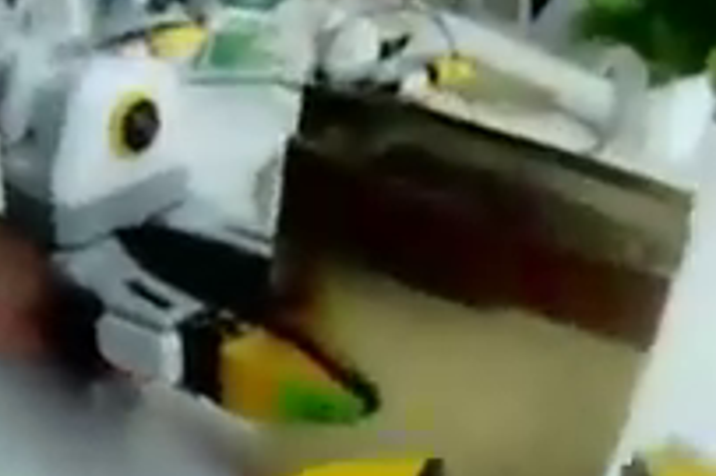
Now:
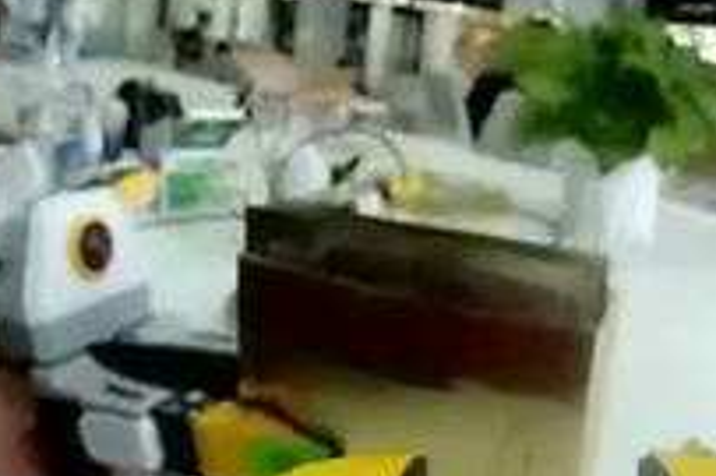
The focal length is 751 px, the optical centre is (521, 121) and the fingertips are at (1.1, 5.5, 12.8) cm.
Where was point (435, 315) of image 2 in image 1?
[494, 235]
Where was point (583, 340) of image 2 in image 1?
[651, 283]
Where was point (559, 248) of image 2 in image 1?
[621, 169]
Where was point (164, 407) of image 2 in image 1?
[191, 321]
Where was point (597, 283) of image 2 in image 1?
[677, 224]
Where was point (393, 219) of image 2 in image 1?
[444, 109]
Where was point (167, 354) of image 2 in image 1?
[197, 248]
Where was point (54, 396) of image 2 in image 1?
[74, 288]
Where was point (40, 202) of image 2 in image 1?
[84, 69]
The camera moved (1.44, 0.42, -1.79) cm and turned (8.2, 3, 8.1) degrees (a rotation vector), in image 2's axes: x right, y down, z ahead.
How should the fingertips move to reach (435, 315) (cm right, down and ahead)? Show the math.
In image 1: (494, 235)
Lens distortion: small
With the camera's turn undone = (494, 235) rotated by (-8.2, -3, -8.1) degrees = (478, 354)
Disparity in x = 478 − 435 = 43 px
Pixels from centre = 478 − 521 = -43 px
Depth = (focal length × move right − pixels from centre × move ahead) ÷ disparity = (751 × 1.44 − (-43) × (-1.79)) ÷ 43 = (1081.44 − 76.97) ÷ 43 = 1004.47 ÷ 43 = 23.4 cm
Right of the camera ≈ -2.7 cm
Down from the camera ≈ 6.2 cm
Offset = (right, down, depth) − fingertips = (-2.7, 6.2, 23.4) − (1.1, 5.5, 12.8) = (-3.8, 0.7, 10.6) cm
Would closing now pinch that exact spot? no
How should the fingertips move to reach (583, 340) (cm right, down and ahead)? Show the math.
In image 1: (651, 283)
Lens distortion: small
With the camera's turn undone = (651, 283) rotated by (-8.2, -3, -8.1) degrees = (645, 379)
Disparity in x = 645 − 583 = 62 px
Pixels from centre = 645 − 521 = 124 px
Depth = (focal length × move right − pixels from centre × move ahead) ÷ disparity = (751 × 1.44 − 124 × (-1.79)) ÷ 62 = (1081.44 − (-221.96)) ÷ 62 = 1303.4 ÷ 62 = 21.0 cm
Right of the camera ≈ 1.8 cm
Down from the camera ≈ 6.3 cm
Offset = (right, down, depth) − fingertips = (1.8, 6.3, 21.0) − (1.1, 5.5, 12.8) = (0.7, 0.8, 8.2) cm
Would closing now pinch that exact spot? no
